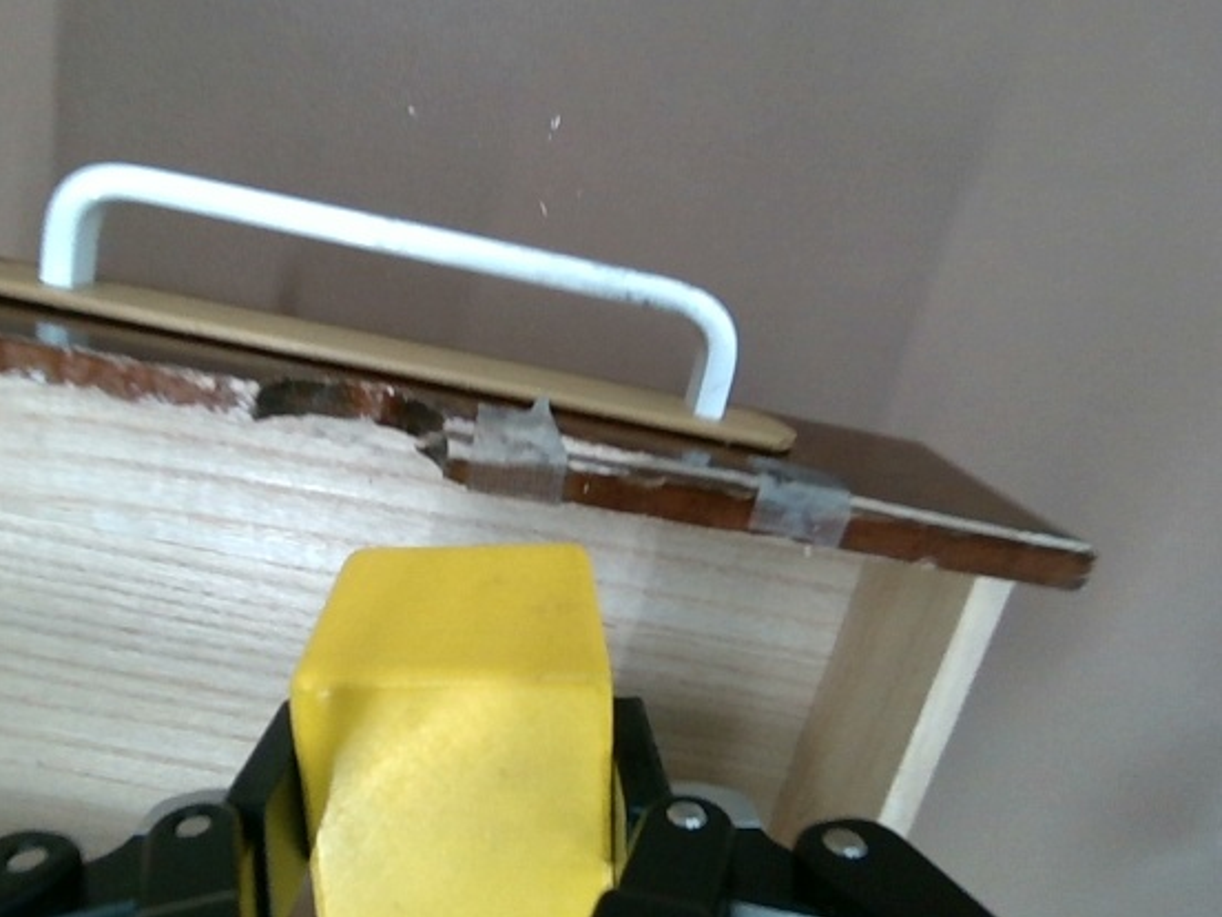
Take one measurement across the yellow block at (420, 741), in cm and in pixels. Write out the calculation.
Real size ≈ 5.1 cm
Endpoints: (294, 745), (615, 737)
Apparent size = √((615 − 294)² + (745 − 737)²) = 321 px
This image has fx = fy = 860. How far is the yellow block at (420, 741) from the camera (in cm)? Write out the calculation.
Distance = focal length × real size ÷ apparent size = 860 × 5.1 ÷ 321 = 13.7 cm
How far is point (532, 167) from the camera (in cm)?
33.7
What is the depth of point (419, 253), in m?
0.196
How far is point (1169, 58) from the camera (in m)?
0.323
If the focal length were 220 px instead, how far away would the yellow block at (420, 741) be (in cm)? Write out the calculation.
Distance = focal length × real size ÷ apparent size = 220 × 5.1 ÷ 321 = 3.5 cm
